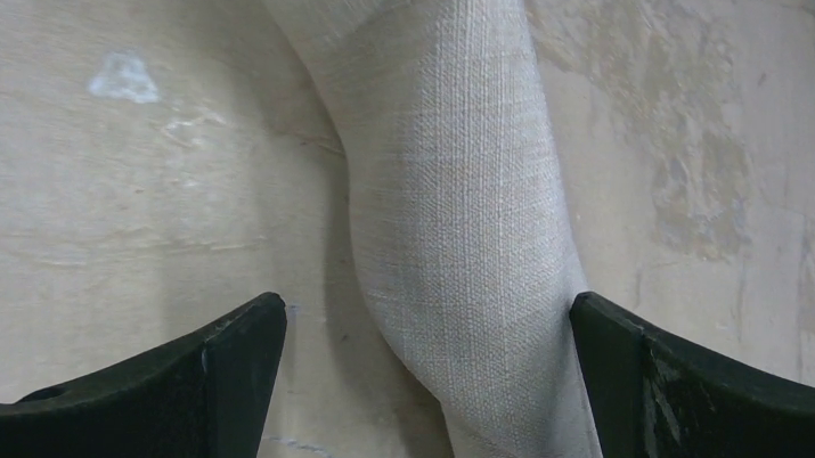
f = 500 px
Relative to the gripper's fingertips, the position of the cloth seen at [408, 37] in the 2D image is higher.
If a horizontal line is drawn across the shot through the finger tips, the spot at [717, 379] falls below it.
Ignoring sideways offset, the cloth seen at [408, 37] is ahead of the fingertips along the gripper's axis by 0.04 m.
